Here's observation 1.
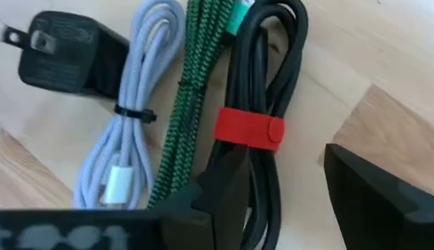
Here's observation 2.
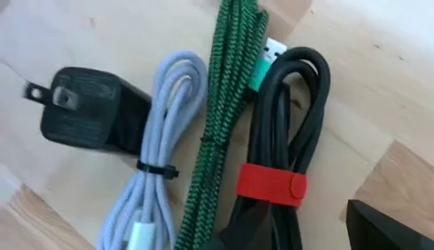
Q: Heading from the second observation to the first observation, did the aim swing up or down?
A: down
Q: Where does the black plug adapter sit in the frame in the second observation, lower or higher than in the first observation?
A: lower
